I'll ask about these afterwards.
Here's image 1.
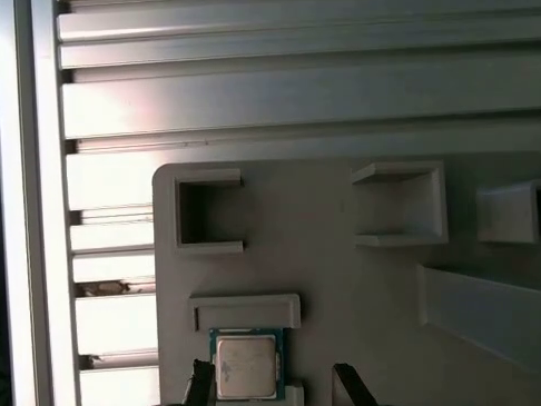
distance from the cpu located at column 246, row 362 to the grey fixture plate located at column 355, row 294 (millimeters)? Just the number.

69

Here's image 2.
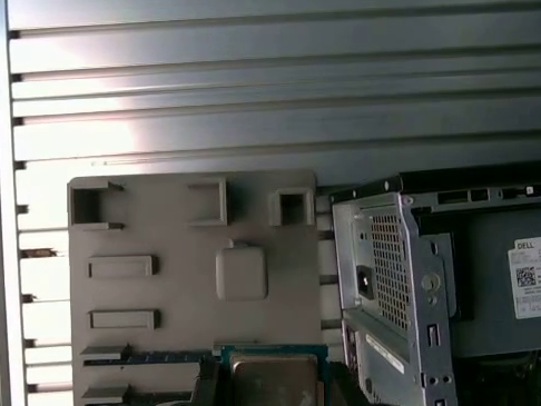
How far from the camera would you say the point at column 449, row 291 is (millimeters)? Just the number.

228

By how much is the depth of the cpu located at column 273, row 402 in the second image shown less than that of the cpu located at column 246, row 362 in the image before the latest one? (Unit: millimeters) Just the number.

73

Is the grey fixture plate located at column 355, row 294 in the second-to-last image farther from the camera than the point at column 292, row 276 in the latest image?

No.

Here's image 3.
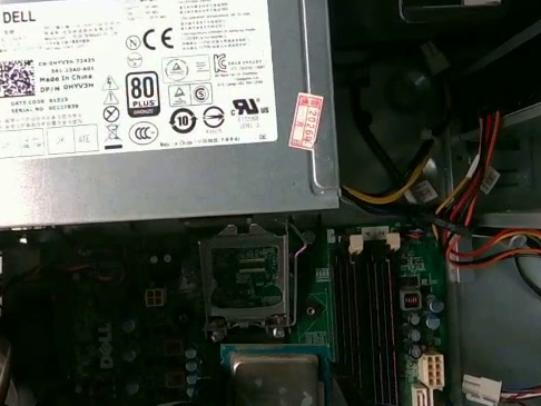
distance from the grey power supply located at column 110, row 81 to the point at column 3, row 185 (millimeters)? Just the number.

40

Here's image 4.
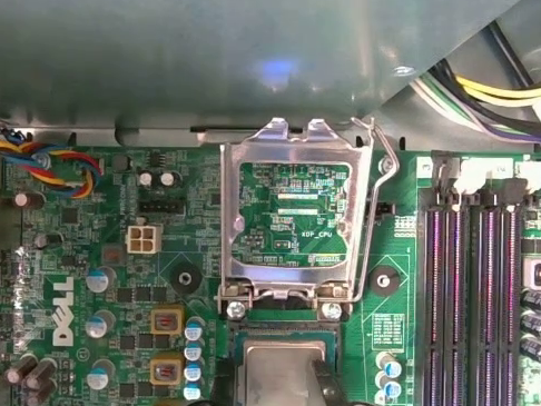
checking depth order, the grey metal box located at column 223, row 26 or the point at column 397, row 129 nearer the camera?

grey metal box located at column 223, row 26

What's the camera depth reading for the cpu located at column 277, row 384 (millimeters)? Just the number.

159

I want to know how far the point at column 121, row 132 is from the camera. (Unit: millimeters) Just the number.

172

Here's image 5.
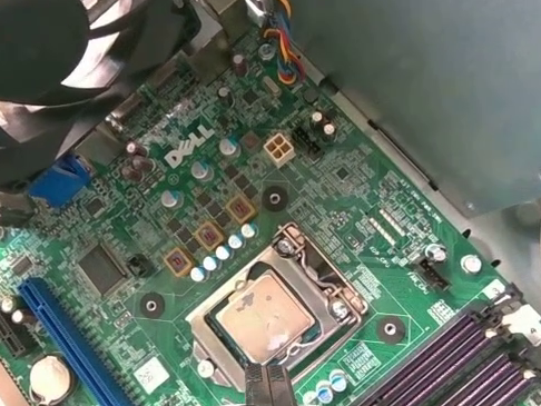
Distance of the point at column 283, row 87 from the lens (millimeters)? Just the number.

208

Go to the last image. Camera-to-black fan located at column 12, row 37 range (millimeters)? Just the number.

107

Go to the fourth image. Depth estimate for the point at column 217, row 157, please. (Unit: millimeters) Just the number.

165

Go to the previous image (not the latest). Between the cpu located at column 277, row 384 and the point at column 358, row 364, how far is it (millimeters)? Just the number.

33

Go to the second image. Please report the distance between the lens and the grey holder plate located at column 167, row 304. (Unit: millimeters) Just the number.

379

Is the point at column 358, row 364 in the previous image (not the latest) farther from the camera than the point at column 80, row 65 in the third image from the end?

Yes.

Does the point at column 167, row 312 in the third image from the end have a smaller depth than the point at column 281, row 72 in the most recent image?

No.

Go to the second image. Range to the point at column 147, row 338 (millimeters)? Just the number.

376

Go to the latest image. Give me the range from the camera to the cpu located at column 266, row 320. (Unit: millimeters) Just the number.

187

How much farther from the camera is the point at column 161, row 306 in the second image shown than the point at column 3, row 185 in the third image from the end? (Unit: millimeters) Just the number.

265

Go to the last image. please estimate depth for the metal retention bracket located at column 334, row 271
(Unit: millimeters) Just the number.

192

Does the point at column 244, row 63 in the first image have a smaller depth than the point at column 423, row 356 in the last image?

No.

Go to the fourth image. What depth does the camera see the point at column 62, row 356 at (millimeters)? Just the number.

161

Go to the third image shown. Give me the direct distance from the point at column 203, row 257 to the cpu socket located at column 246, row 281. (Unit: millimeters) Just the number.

30

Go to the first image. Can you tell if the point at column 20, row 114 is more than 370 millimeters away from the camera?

No.

